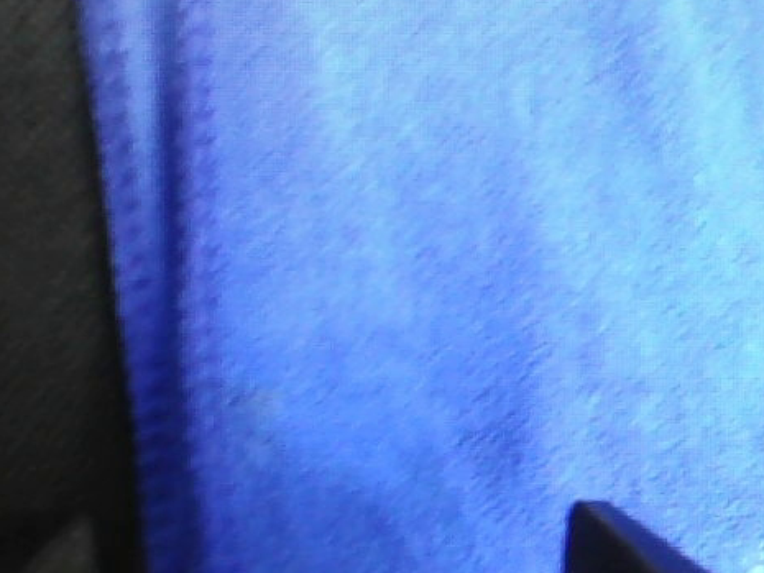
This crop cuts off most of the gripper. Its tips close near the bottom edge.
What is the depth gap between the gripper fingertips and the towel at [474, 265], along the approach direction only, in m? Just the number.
0.035
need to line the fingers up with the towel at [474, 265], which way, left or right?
right
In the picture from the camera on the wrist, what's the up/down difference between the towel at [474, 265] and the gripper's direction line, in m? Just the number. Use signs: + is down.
-0.037
